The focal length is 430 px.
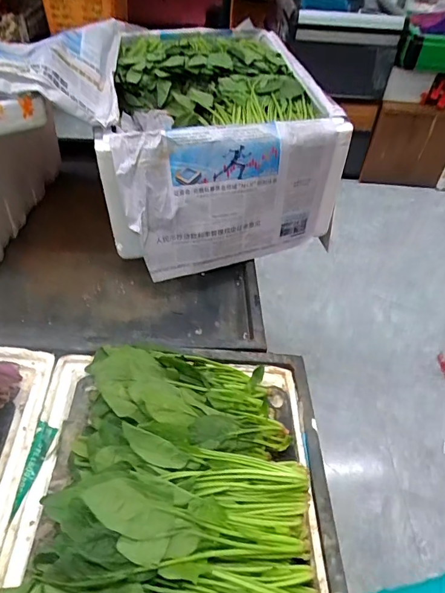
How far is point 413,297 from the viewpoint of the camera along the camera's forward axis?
1750mm

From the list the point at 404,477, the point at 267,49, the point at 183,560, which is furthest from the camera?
the point at 404,477

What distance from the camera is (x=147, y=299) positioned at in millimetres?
845

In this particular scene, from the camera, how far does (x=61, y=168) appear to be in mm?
1166

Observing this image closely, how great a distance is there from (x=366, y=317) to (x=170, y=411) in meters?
1.282

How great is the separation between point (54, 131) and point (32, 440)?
78.8 centimetres

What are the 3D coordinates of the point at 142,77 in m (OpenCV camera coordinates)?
(-0.170, -0.466, 0.920)

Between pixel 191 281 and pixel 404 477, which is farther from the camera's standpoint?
pixel 404 477

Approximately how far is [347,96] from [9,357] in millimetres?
1948

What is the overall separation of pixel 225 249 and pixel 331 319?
0.951 metres

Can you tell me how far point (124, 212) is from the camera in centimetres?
72.8

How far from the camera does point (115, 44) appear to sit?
3.217 feet

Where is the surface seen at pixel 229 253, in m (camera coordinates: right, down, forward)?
(0.013, -0.082, 0.822)

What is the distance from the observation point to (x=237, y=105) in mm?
774

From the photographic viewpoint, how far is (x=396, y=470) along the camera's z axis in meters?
1.287

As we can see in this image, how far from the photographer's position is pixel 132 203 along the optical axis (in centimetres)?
72.0

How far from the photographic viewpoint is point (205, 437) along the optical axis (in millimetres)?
540

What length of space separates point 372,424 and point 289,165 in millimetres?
956

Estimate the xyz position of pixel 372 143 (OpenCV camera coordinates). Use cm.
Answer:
(71.9, -73.4, 207.1)

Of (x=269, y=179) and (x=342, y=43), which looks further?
(x=342, y=43)

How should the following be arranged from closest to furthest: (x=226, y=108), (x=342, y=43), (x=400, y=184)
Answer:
(x=226, y=108) < (x=342, y=43) < (x=400, y=184)

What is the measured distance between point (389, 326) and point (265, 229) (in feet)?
3.387

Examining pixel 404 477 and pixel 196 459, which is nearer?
pixel 196 459
